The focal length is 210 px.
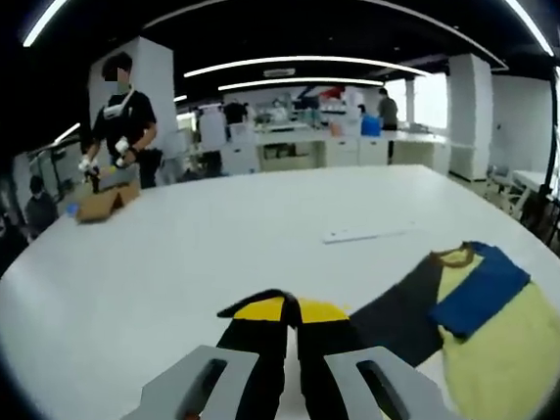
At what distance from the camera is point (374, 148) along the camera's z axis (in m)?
2.17

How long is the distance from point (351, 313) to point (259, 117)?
5708 mm

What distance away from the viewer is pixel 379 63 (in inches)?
142.01

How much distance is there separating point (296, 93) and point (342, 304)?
625.1 centimetres

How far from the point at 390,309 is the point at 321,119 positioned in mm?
5474

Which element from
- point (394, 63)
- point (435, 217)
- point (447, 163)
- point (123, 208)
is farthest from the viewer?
point (394, 63)

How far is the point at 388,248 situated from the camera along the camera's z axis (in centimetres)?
40.5

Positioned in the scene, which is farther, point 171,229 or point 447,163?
point 447,163

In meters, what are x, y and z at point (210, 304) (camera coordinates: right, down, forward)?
(-0.126, 0.168, 0.328)

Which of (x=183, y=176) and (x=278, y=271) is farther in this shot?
(x=183, y=176)

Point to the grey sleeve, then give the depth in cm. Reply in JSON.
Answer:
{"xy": [398, 318], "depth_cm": 24.6}

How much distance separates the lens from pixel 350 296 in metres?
0.31

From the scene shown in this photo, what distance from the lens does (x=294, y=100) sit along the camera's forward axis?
548.0cm

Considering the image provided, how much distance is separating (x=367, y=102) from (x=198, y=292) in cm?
635.6

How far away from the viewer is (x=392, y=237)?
43.8cm

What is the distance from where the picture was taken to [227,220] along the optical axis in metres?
0.60

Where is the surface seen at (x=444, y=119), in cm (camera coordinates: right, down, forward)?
(367.3, -205.4, 322.7)

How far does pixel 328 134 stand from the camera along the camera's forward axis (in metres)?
2.36
